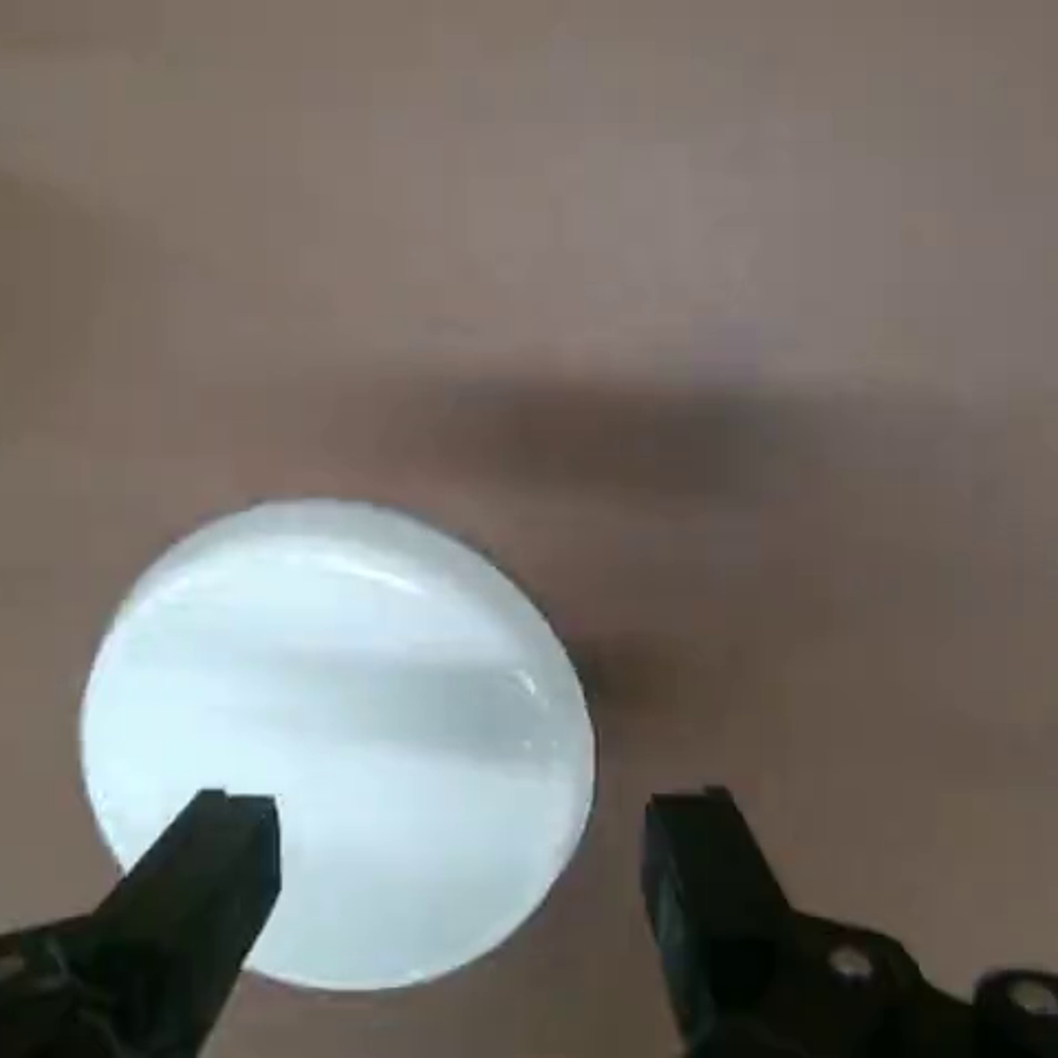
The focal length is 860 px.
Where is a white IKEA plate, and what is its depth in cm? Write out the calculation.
Location: (325, 655)
Endpoints: (139, 580), (539, 902)
Apparent size = √((539 − 139)² + (902 − 580)²) = 514 px
Real size ≈ 17.3 cm
Distance = focal length × real size ÷ apparent size = 860 × 17.3 ÷ 514 = 28.9 cm
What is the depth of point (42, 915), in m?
0.35
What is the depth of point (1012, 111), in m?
0.23
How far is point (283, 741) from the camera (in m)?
0.28
